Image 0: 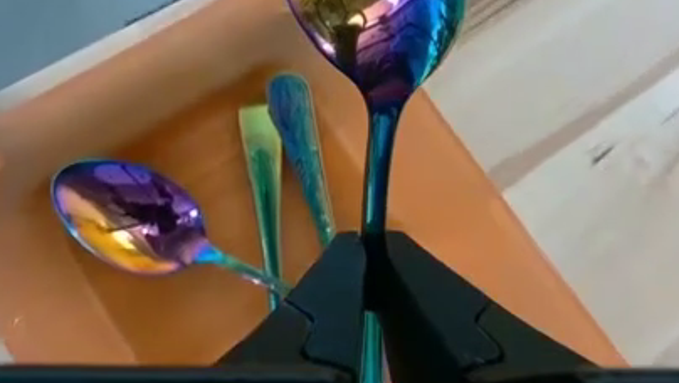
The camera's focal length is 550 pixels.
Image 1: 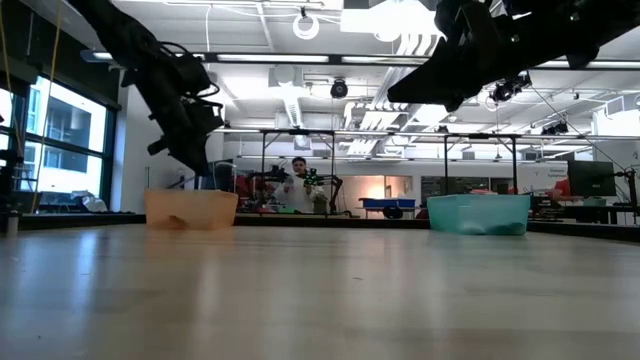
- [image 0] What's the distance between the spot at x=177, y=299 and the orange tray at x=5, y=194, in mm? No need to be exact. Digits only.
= 72
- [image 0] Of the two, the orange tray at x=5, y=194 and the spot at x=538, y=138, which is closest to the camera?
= orange tray at x=5, y=194
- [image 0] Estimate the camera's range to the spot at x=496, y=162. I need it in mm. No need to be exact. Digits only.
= 231
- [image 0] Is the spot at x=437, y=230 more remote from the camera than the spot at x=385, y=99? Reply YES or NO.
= YES.
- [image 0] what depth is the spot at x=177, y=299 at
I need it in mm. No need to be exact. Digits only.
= 200
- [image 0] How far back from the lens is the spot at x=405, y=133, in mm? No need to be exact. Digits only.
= 226
